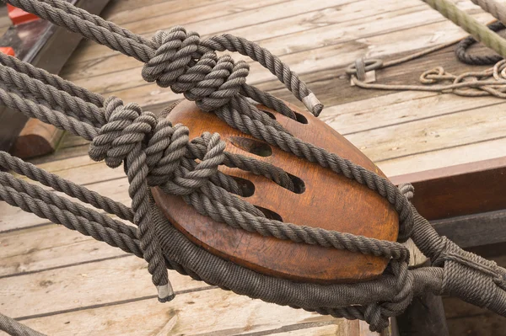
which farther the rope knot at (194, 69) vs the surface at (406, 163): surface at (406, 163)
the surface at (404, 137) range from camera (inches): 86
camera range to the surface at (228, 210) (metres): 1.44
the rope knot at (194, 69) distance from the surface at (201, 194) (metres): 0.19
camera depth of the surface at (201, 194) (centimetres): 145
